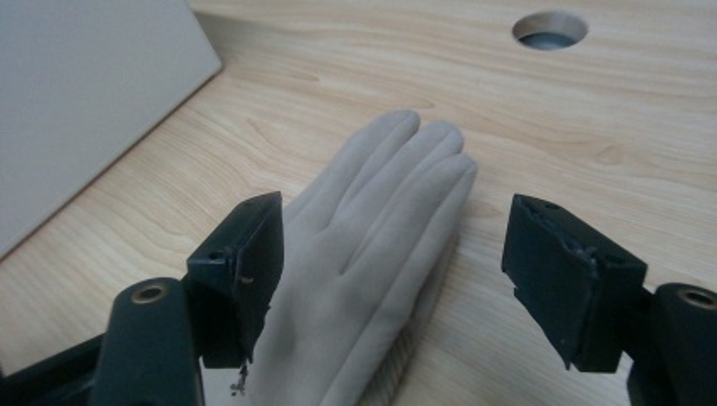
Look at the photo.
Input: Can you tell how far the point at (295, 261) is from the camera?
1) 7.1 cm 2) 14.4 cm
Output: 2) 14.4 cm
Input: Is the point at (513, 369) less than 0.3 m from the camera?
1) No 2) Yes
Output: 2) Yes
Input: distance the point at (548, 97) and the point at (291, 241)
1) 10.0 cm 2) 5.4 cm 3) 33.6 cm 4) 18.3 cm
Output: 4) 18.3 cm
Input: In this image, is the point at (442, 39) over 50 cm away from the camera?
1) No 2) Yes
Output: 1) No
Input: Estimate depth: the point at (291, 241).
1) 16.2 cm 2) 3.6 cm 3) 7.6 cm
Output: 1) 16.2 cm
